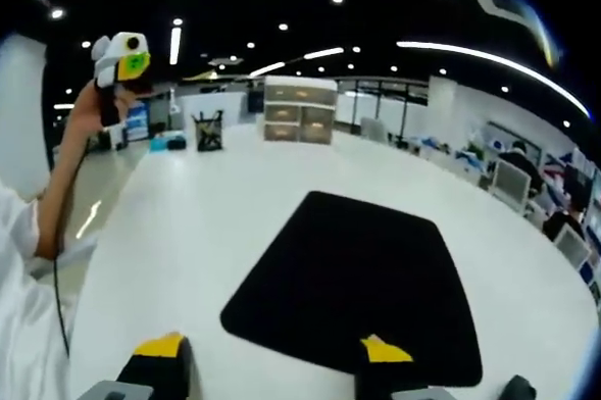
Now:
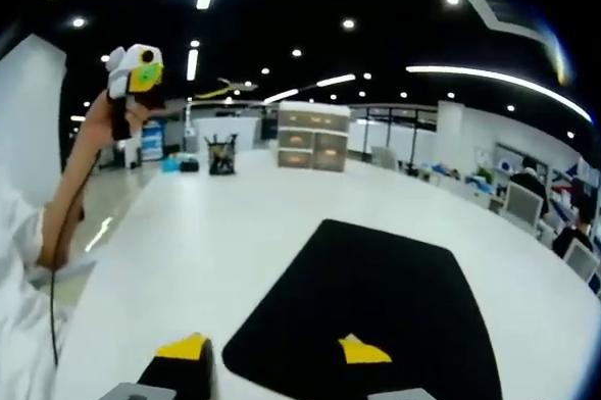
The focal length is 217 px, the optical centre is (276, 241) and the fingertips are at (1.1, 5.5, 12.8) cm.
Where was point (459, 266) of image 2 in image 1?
[442, 238]
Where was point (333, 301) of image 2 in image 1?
[322, 271]
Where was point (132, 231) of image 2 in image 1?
[126, 214]
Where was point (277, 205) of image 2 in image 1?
[265, 179]
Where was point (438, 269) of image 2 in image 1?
[421, 241]
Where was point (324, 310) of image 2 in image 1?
[315, 279]
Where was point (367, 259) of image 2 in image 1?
[353, 230]
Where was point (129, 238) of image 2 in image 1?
[124, 221]
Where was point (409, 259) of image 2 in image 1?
[394, 231]
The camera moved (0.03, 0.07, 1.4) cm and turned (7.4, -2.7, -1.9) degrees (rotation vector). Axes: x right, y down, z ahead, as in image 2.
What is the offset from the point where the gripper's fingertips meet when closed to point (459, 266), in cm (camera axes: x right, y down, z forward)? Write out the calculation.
Match in image 1: (442, 238)
Lens distortion: too large to triangulate
Estimated depth ≈ 20.5 cm
Right of the camera ≈ 23.7 cm
Down from the camera ≈ 3.3 cm
From the fingertips = (right, down, depth) - fingertips = (23.7, 3.3, 20.5) - (1.1, 5.5, 12.8) = (22.6, -2.2, 7.7) cm
Is that point where the fingertips would close? no
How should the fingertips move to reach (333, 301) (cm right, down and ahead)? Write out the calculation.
Match in image 1: (322, 271)
Lens distortion: small
Without the rotation = (322, 271) rotated by (-7.4, 2.7, 1.9) degrees = (333, 303)
Parallax in y = 303 - 301 = 2 px, too small to triangulate
Estimated depth ≈ 16.2 cm
Right of the camera ≈ 4.4 cm
Down from the camera ≈ 4.7 cm
From the fingertips = (right, down, depth) - fingertips = (4.4, 4.7, 16.2) - (1.1, 5.5, 12.8) = (3.3, -0.8, 3.4) cm
Is that point where the fingertips would close? no
